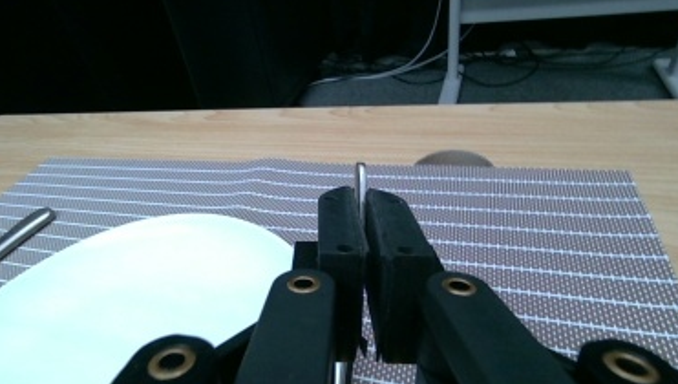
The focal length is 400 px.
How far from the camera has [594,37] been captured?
163.4 cm

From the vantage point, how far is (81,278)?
21.2 cm

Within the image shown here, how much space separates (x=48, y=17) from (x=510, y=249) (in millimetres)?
1442

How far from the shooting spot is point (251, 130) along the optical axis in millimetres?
329

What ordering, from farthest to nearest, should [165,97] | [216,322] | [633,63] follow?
1. [633,63]
2. [165,97]
3. [216,322]

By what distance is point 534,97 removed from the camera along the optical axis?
1.45 meters

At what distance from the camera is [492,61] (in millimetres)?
1718

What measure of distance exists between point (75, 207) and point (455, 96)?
56.28 inches

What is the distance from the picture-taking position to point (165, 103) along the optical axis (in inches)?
53.50

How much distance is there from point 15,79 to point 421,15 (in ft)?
4.86

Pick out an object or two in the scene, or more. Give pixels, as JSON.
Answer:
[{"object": "thin metal utensil", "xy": [359, 178]}]

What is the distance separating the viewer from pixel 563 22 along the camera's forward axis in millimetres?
1643

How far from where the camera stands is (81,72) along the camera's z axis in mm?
1249

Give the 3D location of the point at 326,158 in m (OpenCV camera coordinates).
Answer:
(-0.009, -0.024, 0.280)

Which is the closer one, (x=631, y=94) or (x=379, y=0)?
(x=631, y=94)

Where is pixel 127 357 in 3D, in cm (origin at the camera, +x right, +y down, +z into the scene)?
(-9.7, 7.6, 17.6)

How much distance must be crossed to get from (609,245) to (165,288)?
218mm
